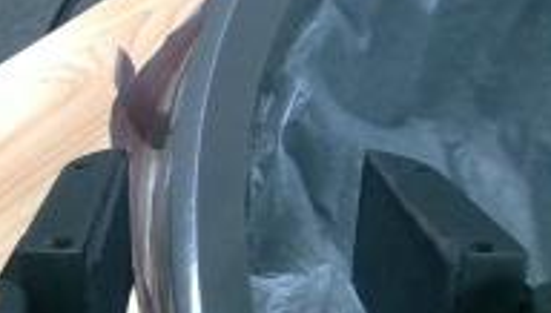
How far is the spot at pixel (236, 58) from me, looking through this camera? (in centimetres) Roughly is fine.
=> 11 cm
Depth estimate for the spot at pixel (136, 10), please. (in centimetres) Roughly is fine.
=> 48 cm
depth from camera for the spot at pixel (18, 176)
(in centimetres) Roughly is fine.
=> 40 cm
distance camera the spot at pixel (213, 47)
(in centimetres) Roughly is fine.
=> 11 cm
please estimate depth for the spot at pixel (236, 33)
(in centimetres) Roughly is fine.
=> 11 cm
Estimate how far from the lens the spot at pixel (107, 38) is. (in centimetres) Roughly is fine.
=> 47 cm
